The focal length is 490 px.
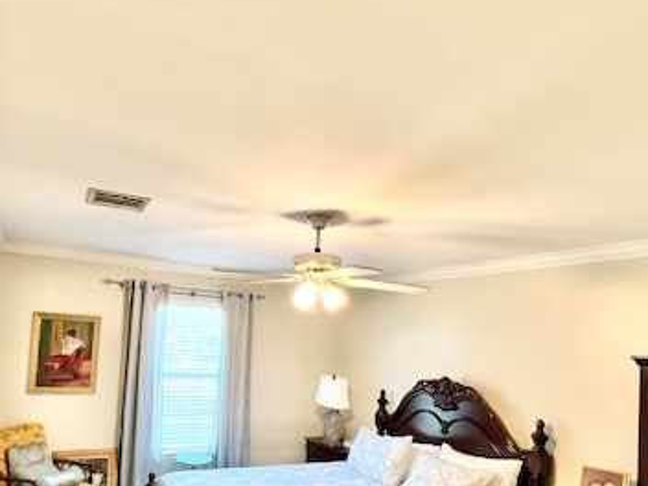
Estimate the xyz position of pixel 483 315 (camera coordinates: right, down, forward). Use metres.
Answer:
(1.25, 0.62, 4.08)

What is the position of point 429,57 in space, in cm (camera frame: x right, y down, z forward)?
(26, -46, 137)

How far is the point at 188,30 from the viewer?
4.13ft

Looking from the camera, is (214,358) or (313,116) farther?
(214,358)

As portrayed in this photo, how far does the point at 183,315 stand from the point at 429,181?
3.30 metres

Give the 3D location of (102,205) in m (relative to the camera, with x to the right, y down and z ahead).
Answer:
(-1.27, -0.21, 2.70)

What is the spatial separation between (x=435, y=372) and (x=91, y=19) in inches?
155

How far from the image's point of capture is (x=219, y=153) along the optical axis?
1.97m

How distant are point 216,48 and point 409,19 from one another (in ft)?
1.58

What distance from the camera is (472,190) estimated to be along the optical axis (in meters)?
2.34

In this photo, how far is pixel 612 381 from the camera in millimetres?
3189

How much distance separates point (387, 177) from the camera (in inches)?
86.5

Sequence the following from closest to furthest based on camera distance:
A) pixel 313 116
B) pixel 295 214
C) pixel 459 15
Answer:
pixel 459 15 < pixel 313 116 < pixel 295 214

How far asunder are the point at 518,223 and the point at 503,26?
1.79m

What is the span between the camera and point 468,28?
1266 millimetres

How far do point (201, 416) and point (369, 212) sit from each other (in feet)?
10.3

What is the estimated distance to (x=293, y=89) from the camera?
1.51 m

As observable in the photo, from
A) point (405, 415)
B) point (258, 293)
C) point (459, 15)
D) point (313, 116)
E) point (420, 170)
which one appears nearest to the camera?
point (459, 15)

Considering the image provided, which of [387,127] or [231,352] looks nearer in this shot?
[387,127]

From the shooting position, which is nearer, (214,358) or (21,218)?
(21,218)

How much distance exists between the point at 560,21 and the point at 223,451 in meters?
4.55

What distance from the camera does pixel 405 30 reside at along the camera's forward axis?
1.27 metres

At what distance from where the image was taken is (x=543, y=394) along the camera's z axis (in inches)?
139
